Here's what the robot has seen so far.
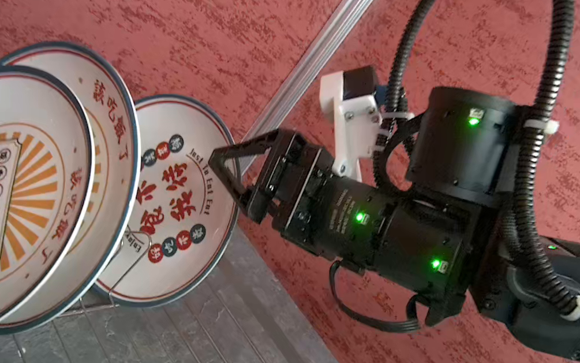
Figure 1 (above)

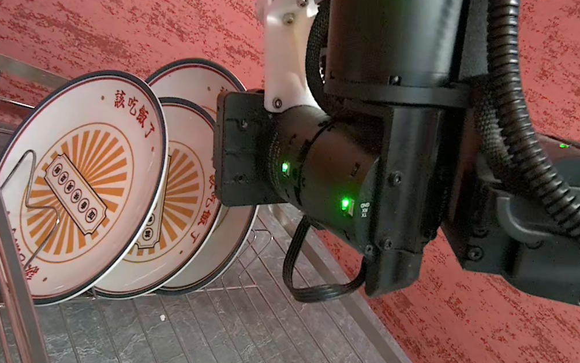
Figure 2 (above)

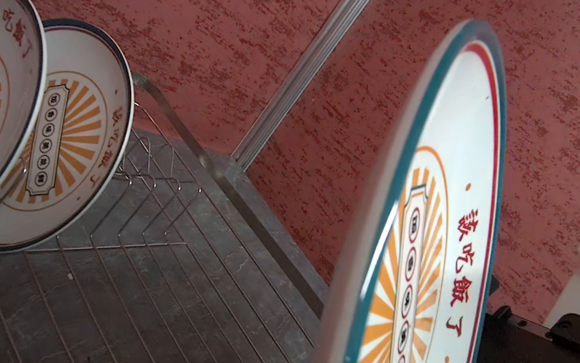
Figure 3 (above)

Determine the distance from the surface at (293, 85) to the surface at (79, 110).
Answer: 58.8 centimeters
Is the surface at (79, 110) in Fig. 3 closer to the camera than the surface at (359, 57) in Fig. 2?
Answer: Nope
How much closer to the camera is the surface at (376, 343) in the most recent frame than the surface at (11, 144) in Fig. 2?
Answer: 21.5 centimeters
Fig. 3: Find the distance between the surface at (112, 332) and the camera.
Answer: 33.5 centimeters
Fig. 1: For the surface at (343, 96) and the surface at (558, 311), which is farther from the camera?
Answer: The surface at (343, 96)
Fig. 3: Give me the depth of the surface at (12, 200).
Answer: 30.7 centimeters
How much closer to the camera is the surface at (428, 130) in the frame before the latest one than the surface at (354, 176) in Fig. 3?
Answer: 63.0 centimeters
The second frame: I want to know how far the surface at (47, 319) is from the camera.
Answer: 31.4 centimeters
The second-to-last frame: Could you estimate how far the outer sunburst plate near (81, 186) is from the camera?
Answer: 31.7 centimeters
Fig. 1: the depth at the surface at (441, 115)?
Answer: 23.7 centimeters
